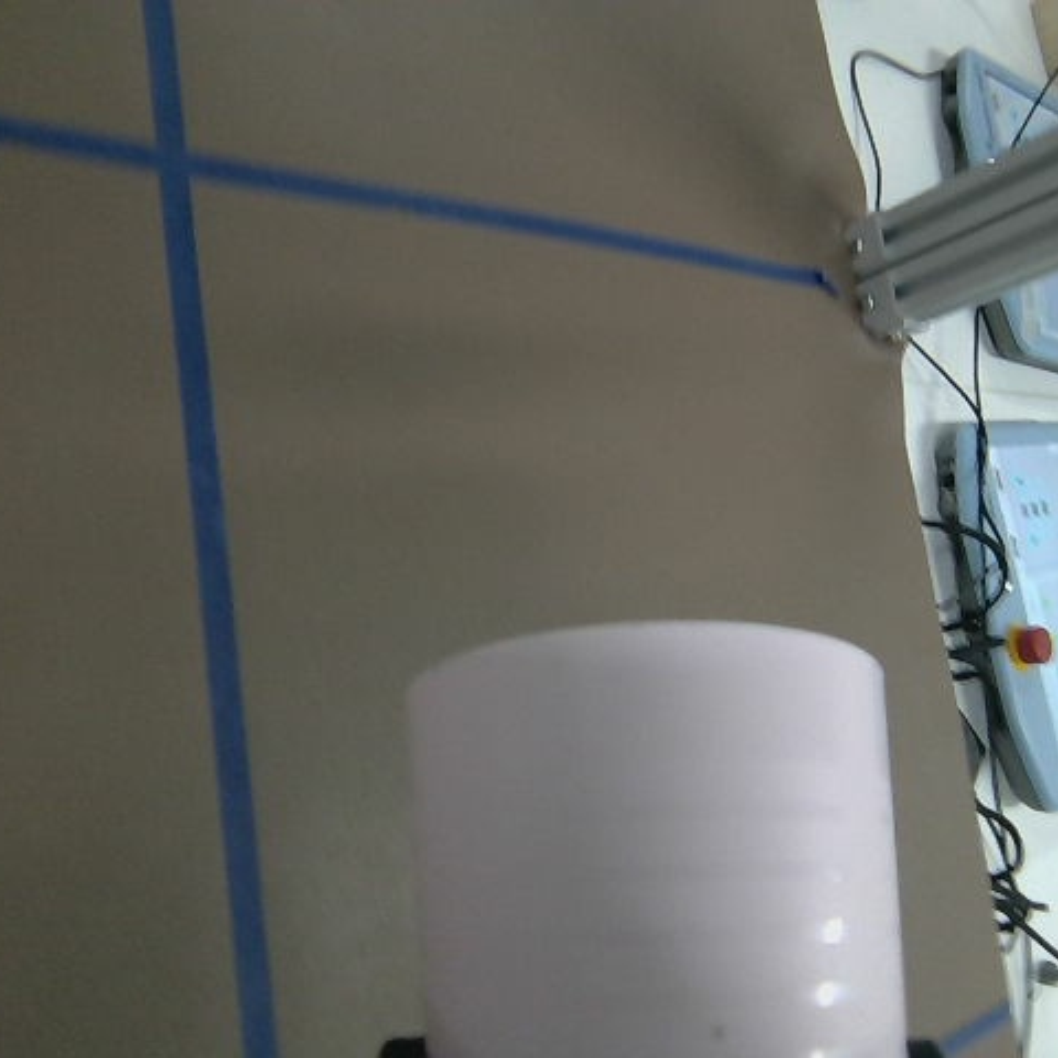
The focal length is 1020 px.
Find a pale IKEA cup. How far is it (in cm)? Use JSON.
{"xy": [660, 854], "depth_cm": 11.3}
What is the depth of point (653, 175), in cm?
48.1
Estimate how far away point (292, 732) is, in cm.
31.9
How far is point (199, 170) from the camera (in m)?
0.335
